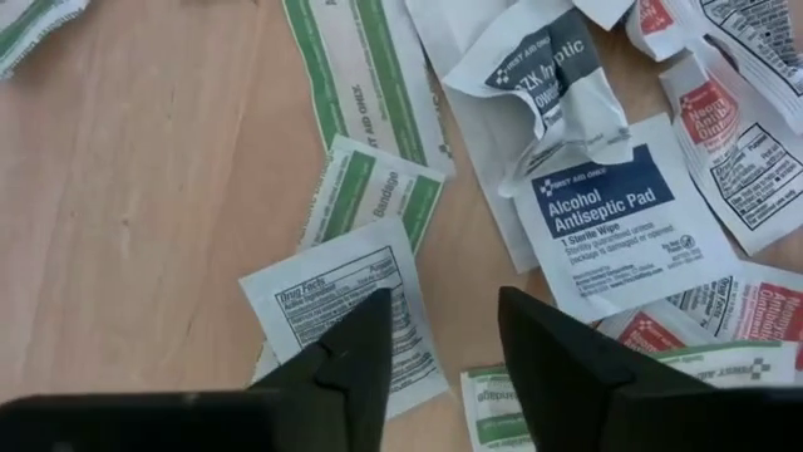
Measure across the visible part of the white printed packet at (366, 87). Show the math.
Real size ≈ 3.3 cm
Edge pixels: (313, 103), (425, 71)
Apparent size = √((425 - 313)² + (103 - 71)²) = 116 px
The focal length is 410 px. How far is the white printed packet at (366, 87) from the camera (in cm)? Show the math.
Depth = focal length · real size / apparent size = 410 · 3.3 / 116 = 11.7 cm
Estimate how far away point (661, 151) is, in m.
0.118
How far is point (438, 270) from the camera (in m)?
0.119
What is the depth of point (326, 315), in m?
0.114
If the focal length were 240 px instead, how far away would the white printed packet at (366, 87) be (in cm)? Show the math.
Depth = focal length · real size / apparent size = 240 · 3.3 / 116 = 6.8 cm
